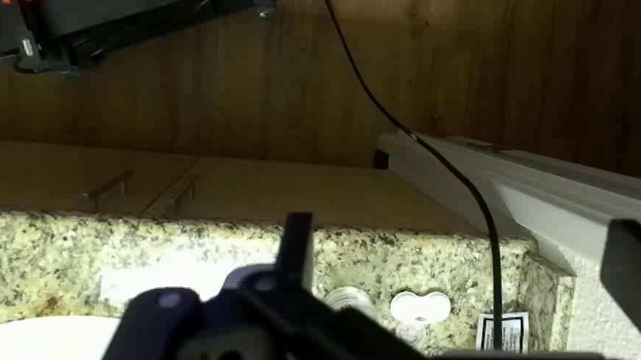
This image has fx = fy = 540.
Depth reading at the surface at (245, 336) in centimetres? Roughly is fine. around 11 cm
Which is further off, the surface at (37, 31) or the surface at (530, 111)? the surface at (530, 111)
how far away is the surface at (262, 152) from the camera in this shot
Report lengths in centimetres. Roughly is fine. around 139 cm
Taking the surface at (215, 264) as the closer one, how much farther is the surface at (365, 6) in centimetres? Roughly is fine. around 83 cm
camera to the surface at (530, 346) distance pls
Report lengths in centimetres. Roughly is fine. around 51 cm
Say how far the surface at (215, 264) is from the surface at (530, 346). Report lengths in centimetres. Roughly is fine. around 32 cm
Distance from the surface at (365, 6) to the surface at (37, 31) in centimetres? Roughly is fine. around 92 cm
